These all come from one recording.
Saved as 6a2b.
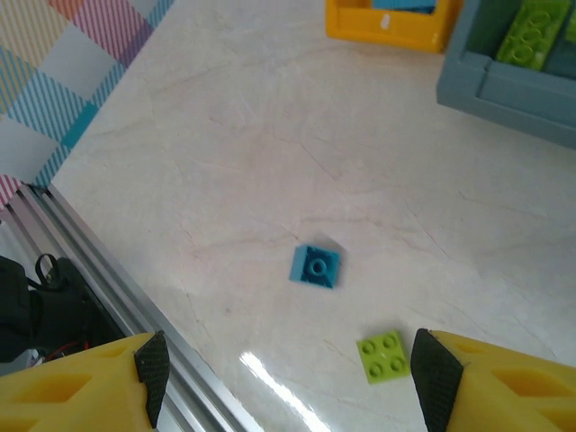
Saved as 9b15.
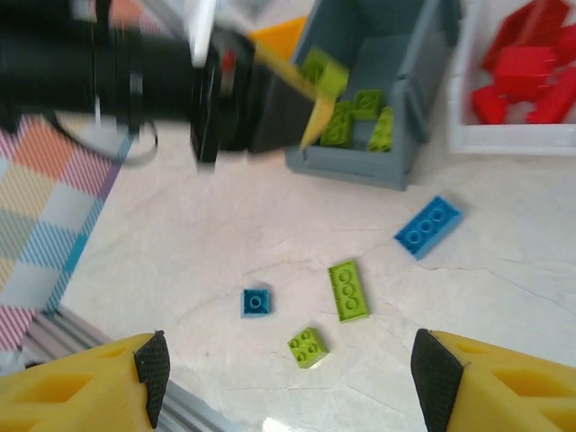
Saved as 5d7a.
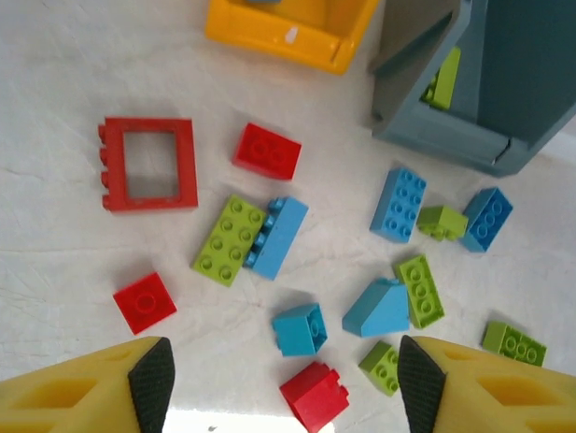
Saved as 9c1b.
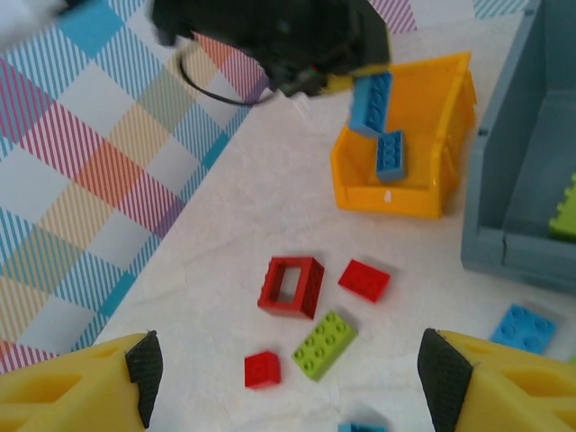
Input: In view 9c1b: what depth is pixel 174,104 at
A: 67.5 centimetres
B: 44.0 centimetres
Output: A: 67.5 centimetres
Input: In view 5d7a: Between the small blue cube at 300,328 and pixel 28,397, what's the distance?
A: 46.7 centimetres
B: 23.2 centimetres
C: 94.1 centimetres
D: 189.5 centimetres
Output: B: 23.2 centimetres
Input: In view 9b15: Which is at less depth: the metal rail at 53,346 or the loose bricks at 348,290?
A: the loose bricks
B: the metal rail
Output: A: the loose bricks
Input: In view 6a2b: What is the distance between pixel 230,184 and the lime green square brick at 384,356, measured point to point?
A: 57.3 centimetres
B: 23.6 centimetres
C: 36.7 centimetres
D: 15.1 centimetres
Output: B: 23.6 centimetres
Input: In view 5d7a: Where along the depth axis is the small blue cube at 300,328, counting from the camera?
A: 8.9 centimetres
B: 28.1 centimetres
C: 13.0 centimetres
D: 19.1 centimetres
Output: B: 28.1 centimetres
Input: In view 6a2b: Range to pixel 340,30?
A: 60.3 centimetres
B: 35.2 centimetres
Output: B: 35.2 centimetres
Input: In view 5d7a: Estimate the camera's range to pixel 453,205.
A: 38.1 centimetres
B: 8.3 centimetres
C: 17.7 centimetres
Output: A: 38.1 centimetres
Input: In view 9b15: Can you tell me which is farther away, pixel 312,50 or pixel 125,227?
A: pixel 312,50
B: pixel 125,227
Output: B: pixel 125,227
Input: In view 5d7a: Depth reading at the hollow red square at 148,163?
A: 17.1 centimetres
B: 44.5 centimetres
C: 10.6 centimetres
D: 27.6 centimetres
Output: D: 27.6 centimetres
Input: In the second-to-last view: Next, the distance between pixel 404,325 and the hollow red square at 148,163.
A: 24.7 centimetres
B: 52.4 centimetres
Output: A: 24.7 centimetres
